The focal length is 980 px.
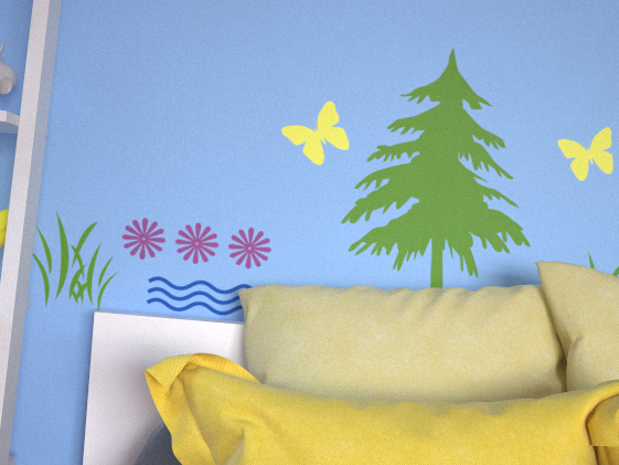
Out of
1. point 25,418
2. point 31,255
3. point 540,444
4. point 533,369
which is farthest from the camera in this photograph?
point 25,418

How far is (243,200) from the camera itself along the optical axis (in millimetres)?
1793

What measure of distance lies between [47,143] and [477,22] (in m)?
0.81

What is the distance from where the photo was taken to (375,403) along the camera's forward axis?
49.1 inches

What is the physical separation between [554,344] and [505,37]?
59 centimetres

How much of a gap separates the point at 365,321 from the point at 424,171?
38 centimetres

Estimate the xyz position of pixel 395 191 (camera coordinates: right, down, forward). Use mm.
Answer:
(158, -74, 1797)

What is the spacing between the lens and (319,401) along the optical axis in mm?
1242

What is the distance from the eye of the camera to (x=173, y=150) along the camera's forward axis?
5.88ft

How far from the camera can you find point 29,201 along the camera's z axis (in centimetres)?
159

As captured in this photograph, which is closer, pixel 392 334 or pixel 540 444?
pixel 540 444

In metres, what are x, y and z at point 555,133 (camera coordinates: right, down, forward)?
(0.45, -0.18, 1.80)

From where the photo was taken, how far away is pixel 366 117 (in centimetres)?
180

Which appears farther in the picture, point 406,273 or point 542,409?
point 406,273

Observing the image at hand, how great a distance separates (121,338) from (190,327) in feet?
0.40

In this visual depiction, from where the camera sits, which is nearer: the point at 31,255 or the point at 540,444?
the point at 540,444

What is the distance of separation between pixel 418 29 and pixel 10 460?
3.47 feet

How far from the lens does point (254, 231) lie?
1.79 meters

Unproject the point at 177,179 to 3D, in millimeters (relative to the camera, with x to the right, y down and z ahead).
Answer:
(-241, -96, 1792)

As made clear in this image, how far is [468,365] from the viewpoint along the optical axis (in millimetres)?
1462

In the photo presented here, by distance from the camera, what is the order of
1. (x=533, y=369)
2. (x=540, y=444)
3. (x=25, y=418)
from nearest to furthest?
(x=540, y=444), (x=533, y=369), (x=25, y=418)

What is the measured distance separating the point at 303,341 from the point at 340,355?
7cm

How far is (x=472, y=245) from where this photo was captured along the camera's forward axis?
1.80 metres
